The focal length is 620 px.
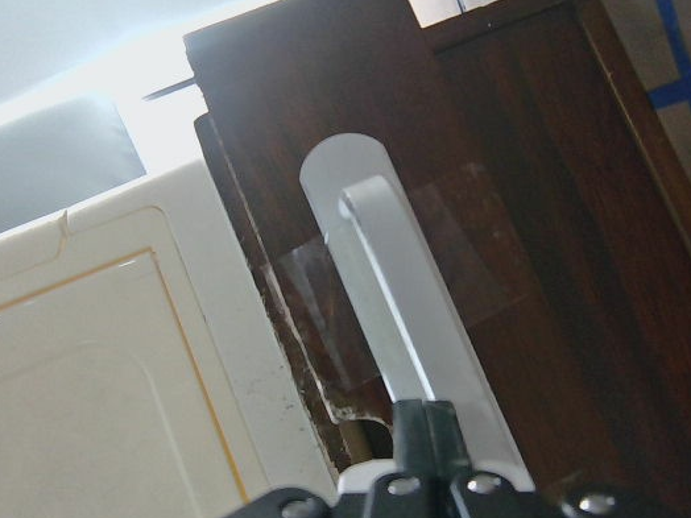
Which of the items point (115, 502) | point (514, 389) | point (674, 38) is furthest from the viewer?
point (115, 502)

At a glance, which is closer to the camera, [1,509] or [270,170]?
[270,170]

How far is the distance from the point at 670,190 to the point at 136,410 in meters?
0.268

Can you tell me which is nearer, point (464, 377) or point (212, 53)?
point (464, 377)

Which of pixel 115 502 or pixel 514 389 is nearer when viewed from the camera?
pixel 514 389

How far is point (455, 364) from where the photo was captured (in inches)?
6.16

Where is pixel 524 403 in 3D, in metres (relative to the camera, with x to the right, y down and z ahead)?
(0.057, 0.046, 0.194)

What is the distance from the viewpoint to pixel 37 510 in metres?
0.284

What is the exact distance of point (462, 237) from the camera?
7.54 inches

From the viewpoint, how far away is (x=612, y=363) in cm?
27.3

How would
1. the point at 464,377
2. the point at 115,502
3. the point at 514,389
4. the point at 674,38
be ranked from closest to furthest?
1. the point at 464,377
2. the point at 514,389
3. the point at 674,38
4. the point at 115,502

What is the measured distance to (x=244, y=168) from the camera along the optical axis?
0.204 meters

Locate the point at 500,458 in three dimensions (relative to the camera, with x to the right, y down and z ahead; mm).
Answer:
(39, 50, 153)

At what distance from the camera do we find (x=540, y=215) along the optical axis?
0.930 feet

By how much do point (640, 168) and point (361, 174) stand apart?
0.162 meters

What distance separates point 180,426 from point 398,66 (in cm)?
18.7

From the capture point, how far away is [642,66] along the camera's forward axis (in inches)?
11.12

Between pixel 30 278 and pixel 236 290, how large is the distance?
0.098 meters

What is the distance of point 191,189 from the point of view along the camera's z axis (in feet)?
0.989

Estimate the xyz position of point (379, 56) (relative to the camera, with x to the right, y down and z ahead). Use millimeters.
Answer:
(11, -68, 209)

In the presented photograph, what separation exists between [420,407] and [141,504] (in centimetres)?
19.0

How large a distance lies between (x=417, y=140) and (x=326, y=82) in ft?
0.121

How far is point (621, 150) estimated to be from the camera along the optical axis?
0.934ft
